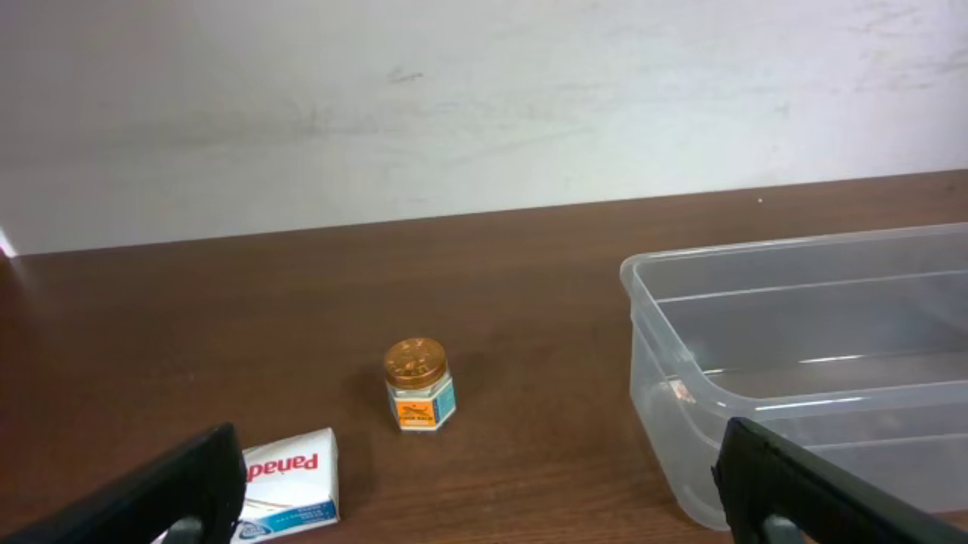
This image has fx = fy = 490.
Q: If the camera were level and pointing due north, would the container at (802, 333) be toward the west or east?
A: east
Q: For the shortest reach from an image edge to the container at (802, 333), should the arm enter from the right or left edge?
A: right
